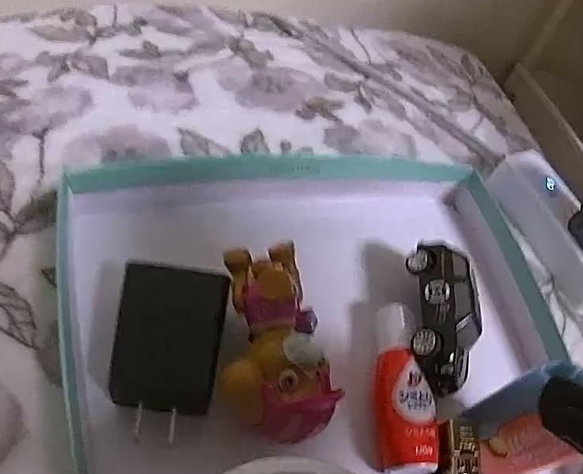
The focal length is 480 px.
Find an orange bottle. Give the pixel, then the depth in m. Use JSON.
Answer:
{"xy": [401, 420], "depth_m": 0.177}

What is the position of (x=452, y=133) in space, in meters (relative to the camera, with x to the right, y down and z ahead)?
(0.124, -0.087, 0.358)

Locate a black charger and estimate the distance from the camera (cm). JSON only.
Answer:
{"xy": [165, 342], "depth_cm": 16.4}

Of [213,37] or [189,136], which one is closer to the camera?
[189,136]

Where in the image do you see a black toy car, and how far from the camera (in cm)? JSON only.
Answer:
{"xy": [444, 318], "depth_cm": 19.9}

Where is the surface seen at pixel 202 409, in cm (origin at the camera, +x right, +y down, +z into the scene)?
(-3.3, 6.2, 16.5)

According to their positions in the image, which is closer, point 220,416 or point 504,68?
point 220,416

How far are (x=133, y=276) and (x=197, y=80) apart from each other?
187 mm

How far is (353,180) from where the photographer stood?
265 millimetres

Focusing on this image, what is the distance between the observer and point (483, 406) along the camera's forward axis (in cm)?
18.7

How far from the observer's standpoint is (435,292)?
8.18 inches

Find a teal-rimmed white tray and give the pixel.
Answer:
[75, 303]

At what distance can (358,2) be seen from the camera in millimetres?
442

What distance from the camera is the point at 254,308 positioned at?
176mm

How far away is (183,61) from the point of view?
327 mm

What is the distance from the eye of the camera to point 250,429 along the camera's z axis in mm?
178

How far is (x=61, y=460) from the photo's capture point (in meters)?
0.153

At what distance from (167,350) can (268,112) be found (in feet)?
0.631

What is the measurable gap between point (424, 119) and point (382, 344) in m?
0.217

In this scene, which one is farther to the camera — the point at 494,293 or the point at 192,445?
the point at 494,293

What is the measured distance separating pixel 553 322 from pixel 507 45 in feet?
1.361
